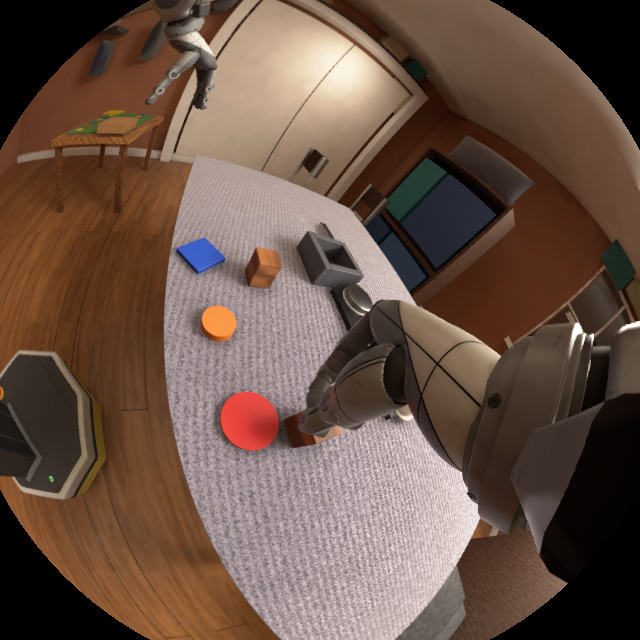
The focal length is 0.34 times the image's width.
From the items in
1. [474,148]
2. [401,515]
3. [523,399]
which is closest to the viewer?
[523,399]

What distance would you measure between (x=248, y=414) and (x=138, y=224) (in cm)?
172.8

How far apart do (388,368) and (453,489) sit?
0.69 metres

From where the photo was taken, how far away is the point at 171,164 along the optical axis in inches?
67.96

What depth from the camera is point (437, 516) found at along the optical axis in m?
0.34

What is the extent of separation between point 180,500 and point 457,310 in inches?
129.23

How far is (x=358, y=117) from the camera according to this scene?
208.8cm

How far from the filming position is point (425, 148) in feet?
8.71

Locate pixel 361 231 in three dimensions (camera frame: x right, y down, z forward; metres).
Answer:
(0.222, -0.473, 1.089)

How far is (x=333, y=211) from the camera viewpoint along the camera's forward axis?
3.393 feet

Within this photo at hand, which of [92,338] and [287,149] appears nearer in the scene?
[92,338]

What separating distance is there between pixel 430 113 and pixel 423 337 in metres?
4.45

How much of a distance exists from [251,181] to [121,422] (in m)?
1.17

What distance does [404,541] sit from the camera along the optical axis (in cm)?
26.4

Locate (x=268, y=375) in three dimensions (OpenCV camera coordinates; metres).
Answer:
(-0.087, 0.094, 0.353)

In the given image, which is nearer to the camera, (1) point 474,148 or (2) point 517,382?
(2) point 517,382

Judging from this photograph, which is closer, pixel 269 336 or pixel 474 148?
pixel 269 336

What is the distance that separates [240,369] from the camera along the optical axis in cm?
33.0

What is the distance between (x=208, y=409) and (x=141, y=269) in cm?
127.2

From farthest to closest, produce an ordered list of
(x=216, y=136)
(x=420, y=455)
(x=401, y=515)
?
(x=216, y=136) > (x=420, y=455) > (x=401, y=515)

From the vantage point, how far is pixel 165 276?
42.97 inches

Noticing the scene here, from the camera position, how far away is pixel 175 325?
0.984 feet

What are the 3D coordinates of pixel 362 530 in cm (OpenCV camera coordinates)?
(7.6, 37.5, 25.5)
